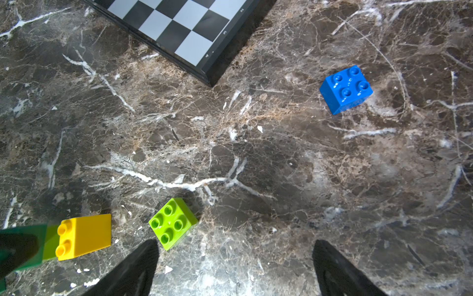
[request] Report the distance the loose lime brick at (173,223) lies ahead of the fingertips along the gripper's heading.
[reply] I'd say 4.8 cm.
[request] Figure out whether the loose lime brick at (173,223) lies left or right of the hand.
[reply] left
